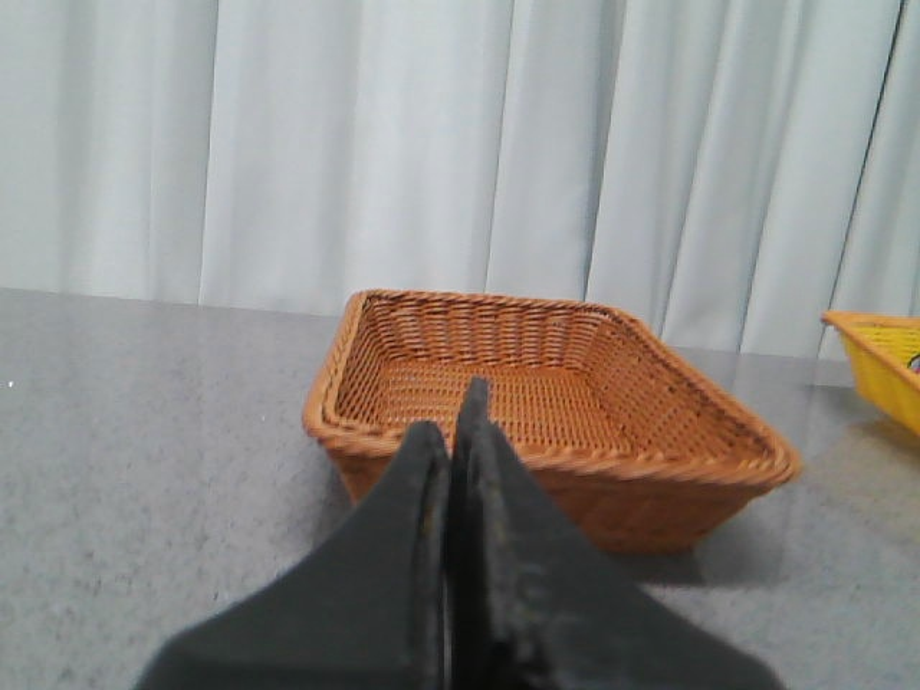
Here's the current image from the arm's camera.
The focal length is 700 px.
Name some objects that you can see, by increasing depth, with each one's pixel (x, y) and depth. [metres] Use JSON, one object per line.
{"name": "brown plastic basket", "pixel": [640, 449], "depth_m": 0.462}
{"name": "yellow plastic basket", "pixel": [880, 350], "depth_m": 0.570}
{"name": "white curtain", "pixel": [722, 174], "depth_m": 0.785}

